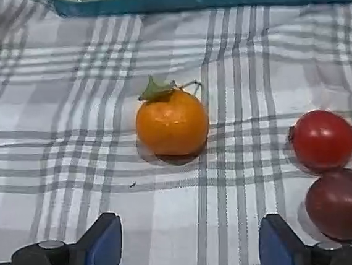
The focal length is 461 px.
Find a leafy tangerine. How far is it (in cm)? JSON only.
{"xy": [172, 123], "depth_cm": 25.5}
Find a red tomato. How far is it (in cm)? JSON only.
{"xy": [323, 140], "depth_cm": 24.9}
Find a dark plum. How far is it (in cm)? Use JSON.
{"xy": [345, 204], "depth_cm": 21.6}
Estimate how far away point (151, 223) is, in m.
0.25
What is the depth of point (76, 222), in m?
0.25
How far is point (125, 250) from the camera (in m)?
0.24
